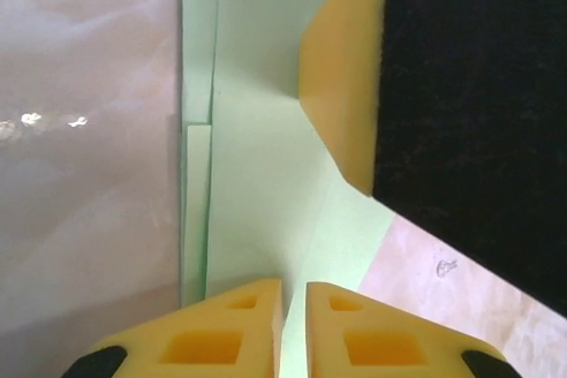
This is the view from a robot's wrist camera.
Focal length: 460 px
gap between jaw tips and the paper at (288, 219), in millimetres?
19 millimetres
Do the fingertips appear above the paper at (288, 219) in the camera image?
no
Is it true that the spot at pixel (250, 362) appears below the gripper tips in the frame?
yes
